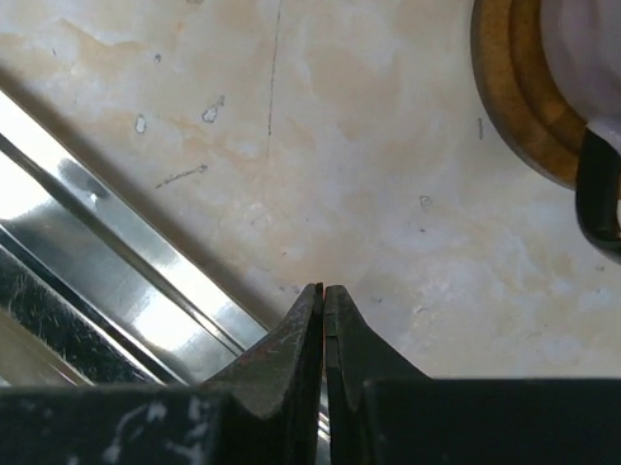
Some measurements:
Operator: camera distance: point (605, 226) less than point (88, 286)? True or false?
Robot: True.
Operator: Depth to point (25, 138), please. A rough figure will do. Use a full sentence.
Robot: The camera sees point (25, 138) at a depth of 17 centimetres.
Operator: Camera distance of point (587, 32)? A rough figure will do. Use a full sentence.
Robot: The picture puts point (587, 32) at a depth of 12 centimetres.
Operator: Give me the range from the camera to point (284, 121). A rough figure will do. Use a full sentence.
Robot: The z-distance from the camera to point (284, 121) is 17 centimetres.
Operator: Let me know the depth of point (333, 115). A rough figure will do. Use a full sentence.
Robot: The scene depth at point (333, 115) is 17 centimetres.
